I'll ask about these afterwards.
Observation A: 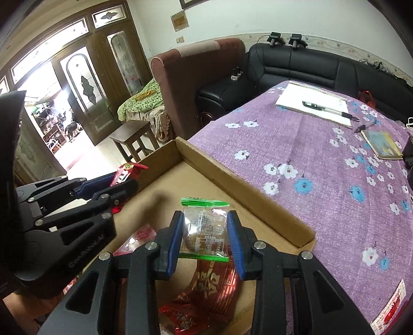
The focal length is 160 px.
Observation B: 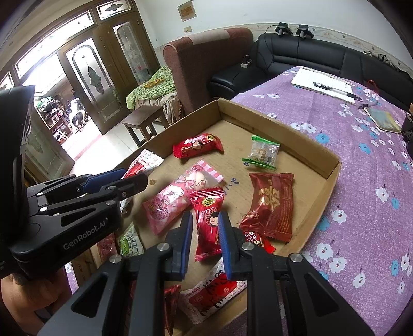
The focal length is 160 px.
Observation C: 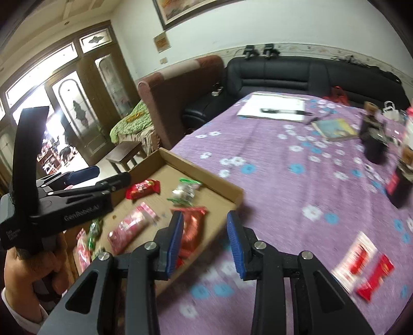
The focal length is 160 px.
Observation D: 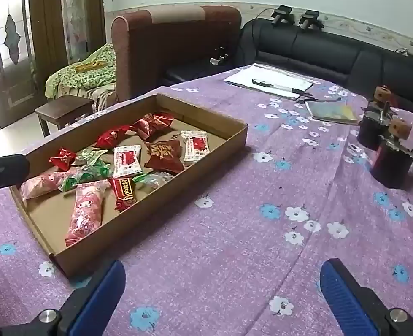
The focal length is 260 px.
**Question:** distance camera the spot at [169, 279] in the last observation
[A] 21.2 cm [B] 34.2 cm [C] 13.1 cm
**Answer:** A

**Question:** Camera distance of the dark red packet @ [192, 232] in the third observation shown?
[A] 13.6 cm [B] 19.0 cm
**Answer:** B

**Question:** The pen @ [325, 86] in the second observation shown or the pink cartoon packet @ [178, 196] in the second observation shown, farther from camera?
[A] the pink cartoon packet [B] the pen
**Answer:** B

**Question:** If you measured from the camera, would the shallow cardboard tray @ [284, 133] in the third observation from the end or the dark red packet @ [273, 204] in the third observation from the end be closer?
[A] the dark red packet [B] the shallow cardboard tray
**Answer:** A

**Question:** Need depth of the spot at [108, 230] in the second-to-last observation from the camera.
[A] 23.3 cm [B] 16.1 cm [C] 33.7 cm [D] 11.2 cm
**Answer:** A

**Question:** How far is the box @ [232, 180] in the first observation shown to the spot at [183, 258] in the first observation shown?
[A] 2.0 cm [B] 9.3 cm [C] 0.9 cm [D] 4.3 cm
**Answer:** B

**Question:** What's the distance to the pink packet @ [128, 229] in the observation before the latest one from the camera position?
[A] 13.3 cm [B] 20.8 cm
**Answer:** B

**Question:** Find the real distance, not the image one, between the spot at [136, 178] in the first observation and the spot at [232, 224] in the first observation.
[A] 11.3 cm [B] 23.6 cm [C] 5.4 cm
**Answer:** A

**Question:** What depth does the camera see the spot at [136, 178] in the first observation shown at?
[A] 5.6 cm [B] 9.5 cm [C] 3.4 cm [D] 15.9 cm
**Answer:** D

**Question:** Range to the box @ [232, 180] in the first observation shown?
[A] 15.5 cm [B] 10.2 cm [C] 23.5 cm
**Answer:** A

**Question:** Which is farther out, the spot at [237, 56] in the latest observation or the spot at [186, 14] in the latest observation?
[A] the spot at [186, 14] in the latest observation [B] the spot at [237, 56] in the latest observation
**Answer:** B

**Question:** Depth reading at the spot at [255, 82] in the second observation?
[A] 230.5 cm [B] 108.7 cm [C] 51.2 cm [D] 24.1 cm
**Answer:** B

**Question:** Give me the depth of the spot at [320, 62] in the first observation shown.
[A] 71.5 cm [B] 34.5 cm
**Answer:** A

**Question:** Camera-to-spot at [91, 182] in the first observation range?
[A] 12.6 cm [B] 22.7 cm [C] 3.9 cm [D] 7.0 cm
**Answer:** A

